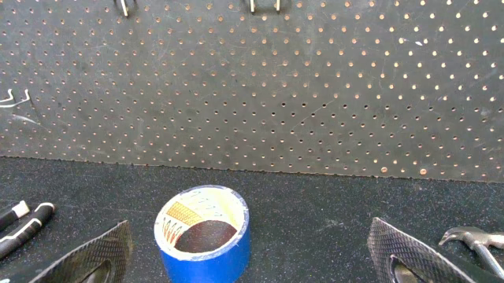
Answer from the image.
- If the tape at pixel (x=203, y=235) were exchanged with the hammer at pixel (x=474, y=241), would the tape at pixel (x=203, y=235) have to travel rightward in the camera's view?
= yes
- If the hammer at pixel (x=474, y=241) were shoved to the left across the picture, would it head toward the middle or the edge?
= the middle
